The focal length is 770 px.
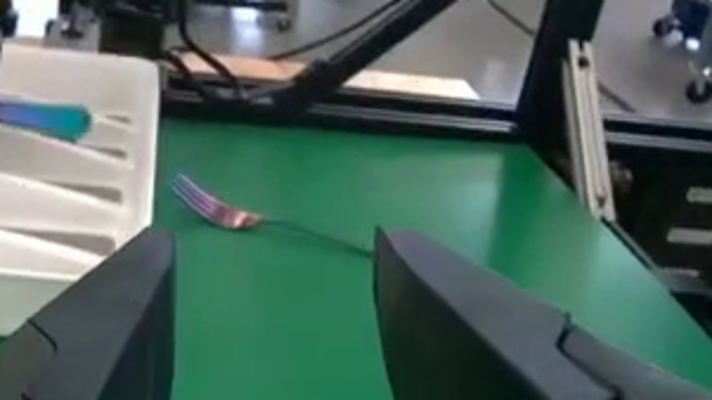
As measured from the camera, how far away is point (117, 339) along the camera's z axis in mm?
69

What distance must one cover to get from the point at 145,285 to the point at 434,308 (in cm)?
3.2

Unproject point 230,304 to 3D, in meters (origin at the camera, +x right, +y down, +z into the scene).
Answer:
(-0.070, 0.057, 0.426)

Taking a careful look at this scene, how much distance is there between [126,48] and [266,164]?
0.157m

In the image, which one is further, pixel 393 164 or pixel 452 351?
pixel 393 164

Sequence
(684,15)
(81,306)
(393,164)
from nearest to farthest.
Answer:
(81,306), (393,164), (684,15)

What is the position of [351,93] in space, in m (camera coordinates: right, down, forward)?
(-0.006, -0.095, 0.688)

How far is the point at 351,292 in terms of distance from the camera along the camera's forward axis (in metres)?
0.461

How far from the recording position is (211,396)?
1.189 ft

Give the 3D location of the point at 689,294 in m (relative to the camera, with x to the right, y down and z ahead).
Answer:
(0.207, 0.058, 0.537)

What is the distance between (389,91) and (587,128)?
172 mm

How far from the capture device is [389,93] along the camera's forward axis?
711 millimetres

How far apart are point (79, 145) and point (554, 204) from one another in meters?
0.358

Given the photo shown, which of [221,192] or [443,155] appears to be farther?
[443,155]

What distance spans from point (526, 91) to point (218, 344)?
403 millimetres

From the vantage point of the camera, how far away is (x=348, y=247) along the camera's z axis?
1.647 ft

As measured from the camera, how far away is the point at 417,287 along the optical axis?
0.093 metres

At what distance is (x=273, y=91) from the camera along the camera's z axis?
2.124ft

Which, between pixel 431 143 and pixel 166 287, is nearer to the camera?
pixel 166 287

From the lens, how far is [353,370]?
40.1 centimetres

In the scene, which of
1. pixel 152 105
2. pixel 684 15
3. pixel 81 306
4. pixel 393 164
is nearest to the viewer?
pixel 81 306

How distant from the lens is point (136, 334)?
0.233 feet

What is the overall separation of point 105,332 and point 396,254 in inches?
1.63
